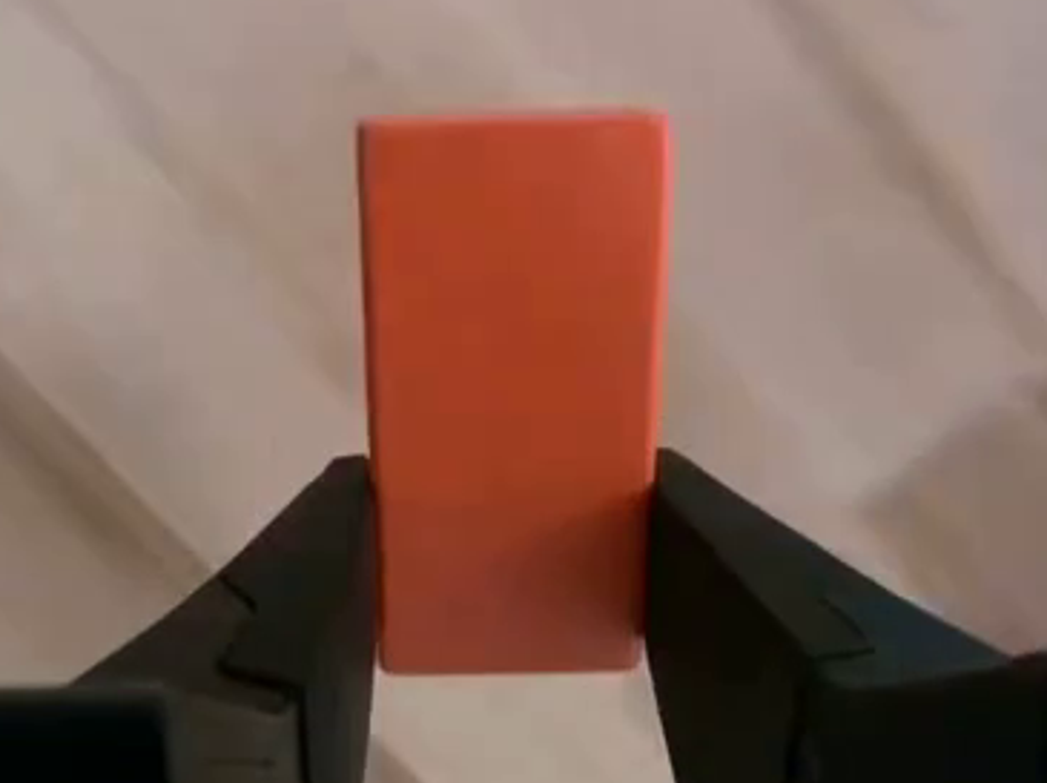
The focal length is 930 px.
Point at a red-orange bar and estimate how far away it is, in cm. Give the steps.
Pixel: (512, 199)
Opposite edges: (512, 115), (526, 668)
Size in pixels = √((526 − 512)² + (668 − 115)²) = 553 px
Real size ≈ 5.7 cm
Depth = focal length × real size / size in pixels = 930 × 5.7 / 553 = 9.6 cm
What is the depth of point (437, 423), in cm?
9.3
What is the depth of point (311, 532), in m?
0.084
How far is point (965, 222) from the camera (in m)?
0.146
